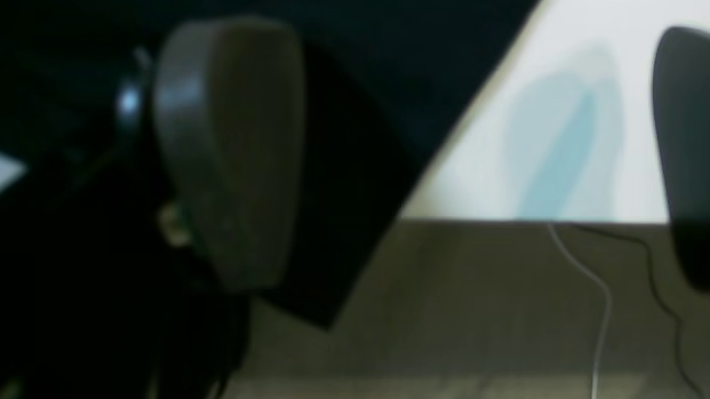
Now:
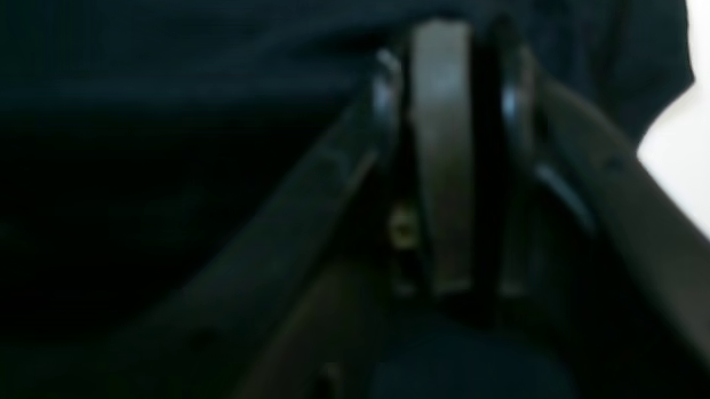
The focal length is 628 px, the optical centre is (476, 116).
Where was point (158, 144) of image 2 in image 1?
out of view
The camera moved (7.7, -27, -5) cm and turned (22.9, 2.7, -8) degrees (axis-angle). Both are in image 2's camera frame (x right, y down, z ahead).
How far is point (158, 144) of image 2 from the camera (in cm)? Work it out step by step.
Same point in image 1: out of view, so can't triangulate
Depth ≈ 18.0 cm
